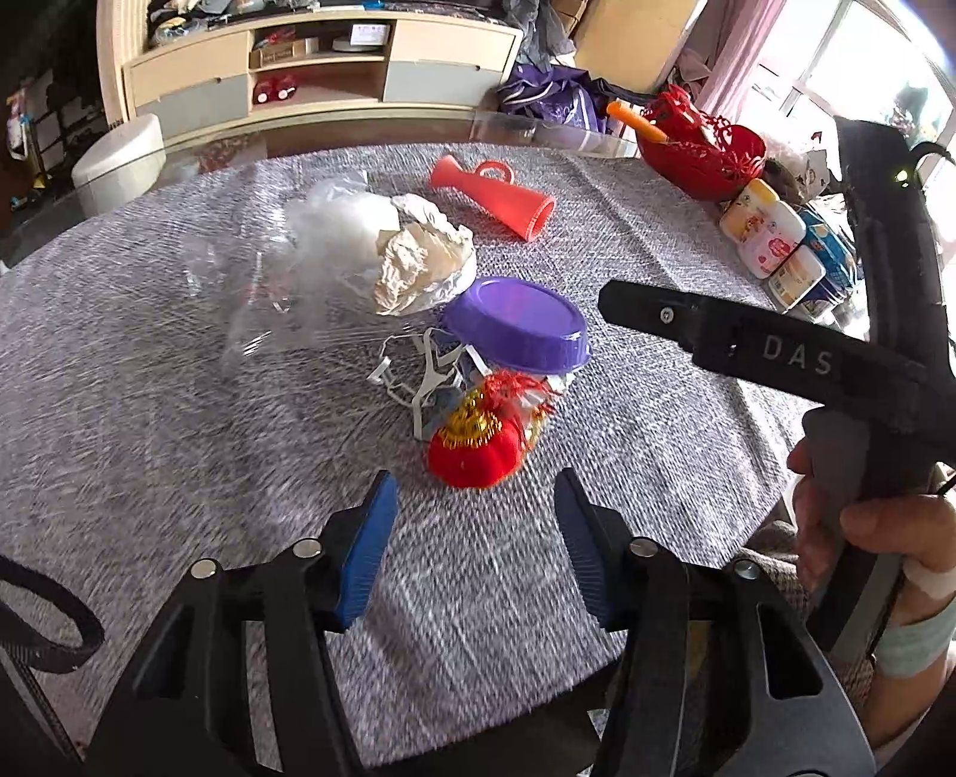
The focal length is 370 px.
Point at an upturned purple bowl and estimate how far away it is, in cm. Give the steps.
Location: (517, 326)
Endpoints: (444, 309), (589, 340)
Size in pixels = sqrt((589 - 444)^2 + (340 - 309)^2) = 148 px
Physical size: about 7.0 cm
Distance from the camera = focal length * physical size / size in pixels = 370 * 7.0 / 148 = 17.5 cm
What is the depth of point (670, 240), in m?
0.323
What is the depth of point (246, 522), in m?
0.120
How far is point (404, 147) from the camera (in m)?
0.282
